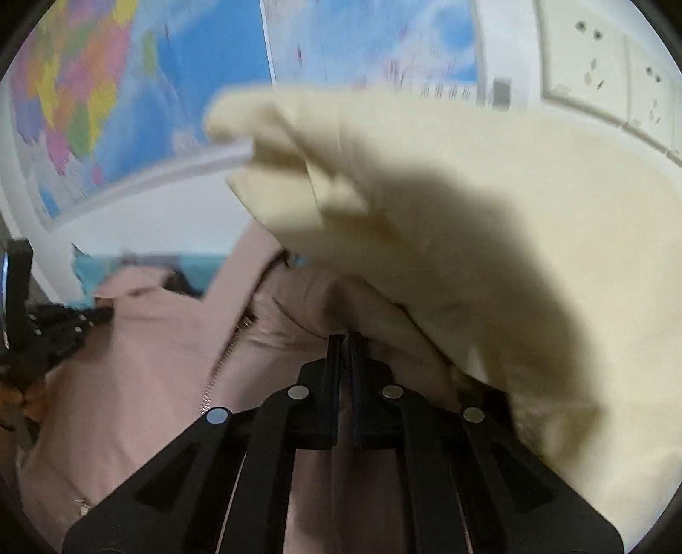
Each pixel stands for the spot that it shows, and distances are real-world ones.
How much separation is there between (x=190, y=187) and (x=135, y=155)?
8.3 cm

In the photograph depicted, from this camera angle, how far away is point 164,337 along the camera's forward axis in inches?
8.00

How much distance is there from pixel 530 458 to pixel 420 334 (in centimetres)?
6.5

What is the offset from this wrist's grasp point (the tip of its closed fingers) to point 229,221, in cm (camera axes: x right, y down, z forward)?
(-10.2, -8.8, 9.5)

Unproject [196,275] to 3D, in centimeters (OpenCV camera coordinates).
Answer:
(-16.2, -0.4, 26.8)

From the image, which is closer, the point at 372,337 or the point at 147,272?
the point at 372,337

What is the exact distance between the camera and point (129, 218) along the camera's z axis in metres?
0.25

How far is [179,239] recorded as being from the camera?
0.26 meters

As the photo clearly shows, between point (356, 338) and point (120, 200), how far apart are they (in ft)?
1.09

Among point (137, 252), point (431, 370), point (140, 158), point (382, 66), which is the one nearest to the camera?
point (431, 370)

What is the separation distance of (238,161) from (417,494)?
21.4 centimetres

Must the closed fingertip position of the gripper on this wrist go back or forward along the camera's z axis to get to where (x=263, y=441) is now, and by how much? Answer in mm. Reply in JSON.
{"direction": "back", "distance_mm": 76}

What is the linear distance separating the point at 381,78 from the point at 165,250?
30.1cm

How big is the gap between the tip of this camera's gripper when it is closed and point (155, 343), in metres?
0.19

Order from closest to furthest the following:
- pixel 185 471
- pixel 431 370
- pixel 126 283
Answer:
pixel 185 471 < pixel 431 370 < pixel 126 283

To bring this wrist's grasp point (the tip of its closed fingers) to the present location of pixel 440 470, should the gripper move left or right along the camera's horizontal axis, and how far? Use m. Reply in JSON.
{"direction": "right", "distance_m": 0.020}

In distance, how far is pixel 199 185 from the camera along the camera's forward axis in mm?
202

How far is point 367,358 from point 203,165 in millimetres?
199

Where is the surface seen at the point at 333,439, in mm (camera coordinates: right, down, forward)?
(-2, 44, 63)

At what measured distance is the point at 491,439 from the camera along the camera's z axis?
0.05m

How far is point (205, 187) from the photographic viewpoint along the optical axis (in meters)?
0.20

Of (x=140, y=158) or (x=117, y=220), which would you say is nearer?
(x=140, y=158)

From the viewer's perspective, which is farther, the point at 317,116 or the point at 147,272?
the point at 147,272

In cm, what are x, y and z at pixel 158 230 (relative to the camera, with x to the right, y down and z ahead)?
(-21.3, -5.7, 25.5)

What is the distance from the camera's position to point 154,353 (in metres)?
0.19

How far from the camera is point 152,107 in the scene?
14.8cm

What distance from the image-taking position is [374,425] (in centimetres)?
6.2
